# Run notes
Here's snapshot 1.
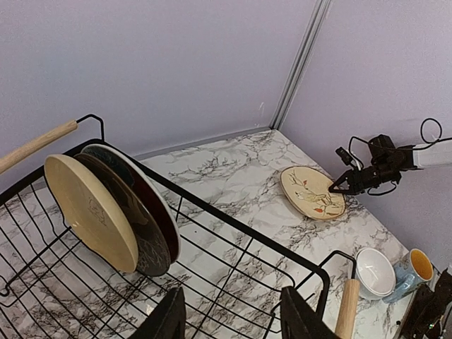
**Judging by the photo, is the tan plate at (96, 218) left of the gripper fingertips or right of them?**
left

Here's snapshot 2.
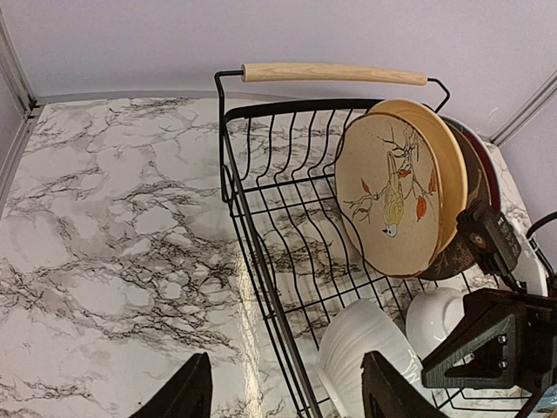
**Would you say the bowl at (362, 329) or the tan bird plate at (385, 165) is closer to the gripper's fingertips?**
bowl

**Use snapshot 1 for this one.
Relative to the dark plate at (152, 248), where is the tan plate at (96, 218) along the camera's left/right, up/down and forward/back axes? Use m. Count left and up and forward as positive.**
[+0.106, +0.028, +0.036]

